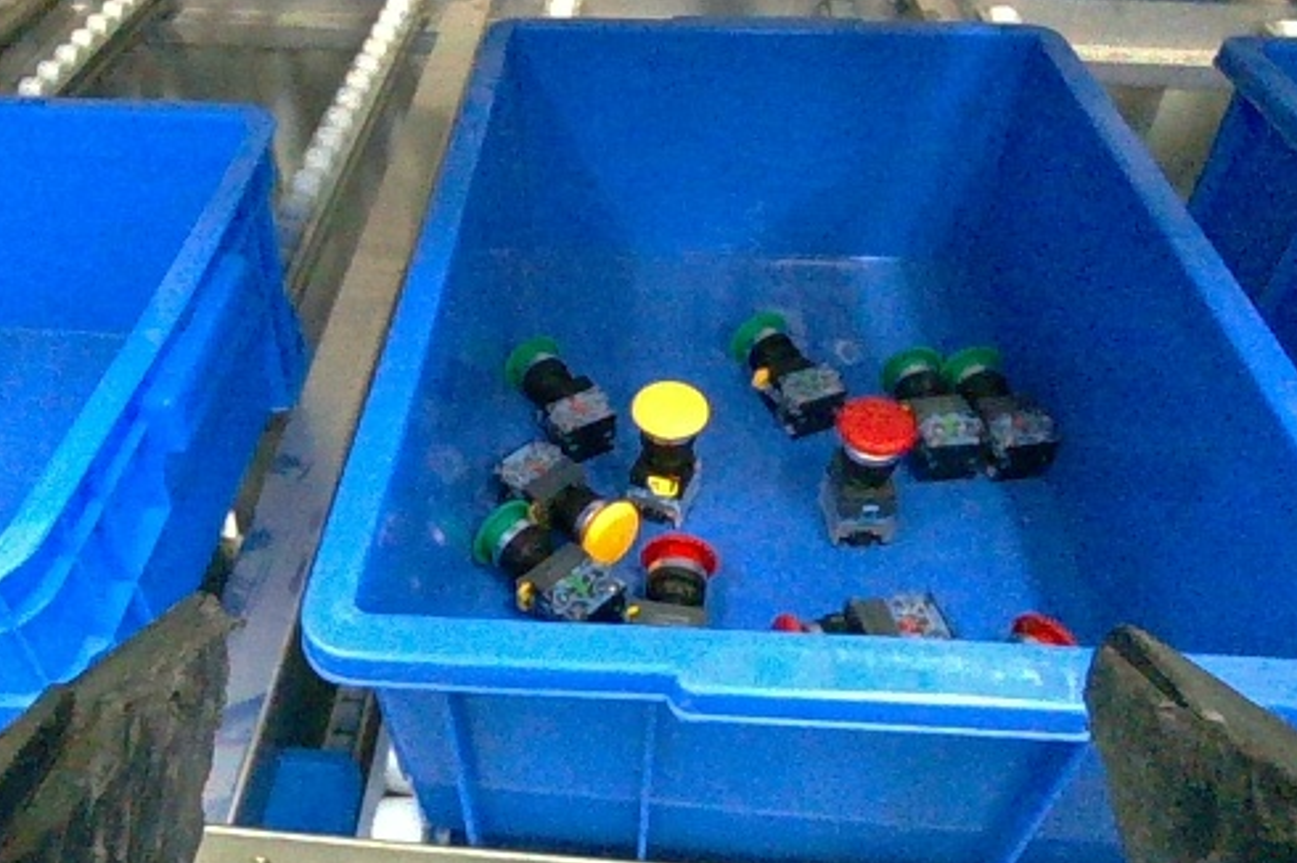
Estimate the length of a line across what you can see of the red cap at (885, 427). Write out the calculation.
True size: about 3.9 cm
Edges: (837, 427), (914, 427)
Size in the image = 914 - 837 = 77 px
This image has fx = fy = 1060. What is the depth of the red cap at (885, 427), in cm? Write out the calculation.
Depth = focal length * true size / size in the image = 1060 * 3.9 / 77 = 53.7 cm
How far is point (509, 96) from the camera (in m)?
0.670
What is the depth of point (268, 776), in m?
0.424
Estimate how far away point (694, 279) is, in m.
0.761
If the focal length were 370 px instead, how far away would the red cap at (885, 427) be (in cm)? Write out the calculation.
Depth = focal length * true size / size in the image = 370 * 3.9 / 77 = 18.7 cm
